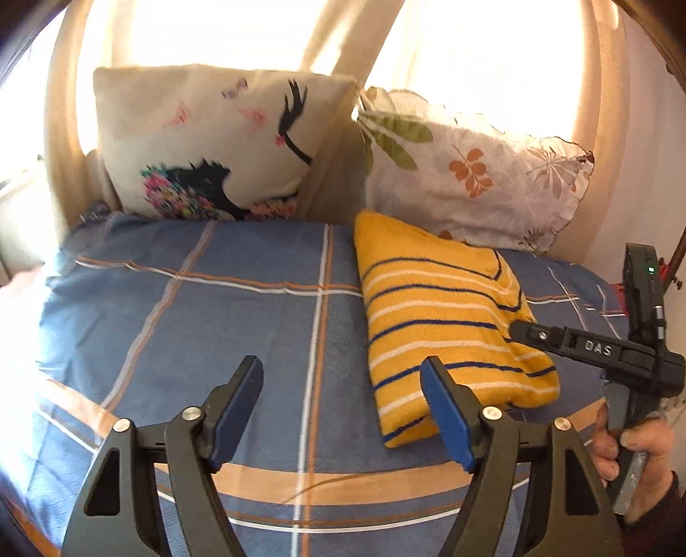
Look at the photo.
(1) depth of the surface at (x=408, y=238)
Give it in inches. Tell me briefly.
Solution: The surface at (x=408, y=238) sits about 12.3 in away.
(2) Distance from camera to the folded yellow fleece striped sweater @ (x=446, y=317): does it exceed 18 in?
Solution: no
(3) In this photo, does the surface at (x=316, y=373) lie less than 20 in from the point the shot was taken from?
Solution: yes
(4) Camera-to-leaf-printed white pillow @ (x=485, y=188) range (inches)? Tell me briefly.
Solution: 14.4 in.
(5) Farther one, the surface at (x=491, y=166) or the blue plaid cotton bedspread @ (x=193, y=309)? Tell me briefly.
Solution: It would be the surface at (x=491, y=166).
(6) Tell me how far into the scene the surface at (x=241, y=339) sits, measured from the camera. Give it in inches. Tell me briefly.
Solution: Its depth is about 9.2 in.
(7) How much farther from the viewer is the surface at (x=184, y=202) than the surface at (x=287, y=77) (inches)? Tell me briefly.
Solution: My estimate is 3.9 in.
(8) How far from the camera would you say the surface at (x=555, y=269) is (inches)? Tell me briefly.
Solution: 16.2 in from the camera.
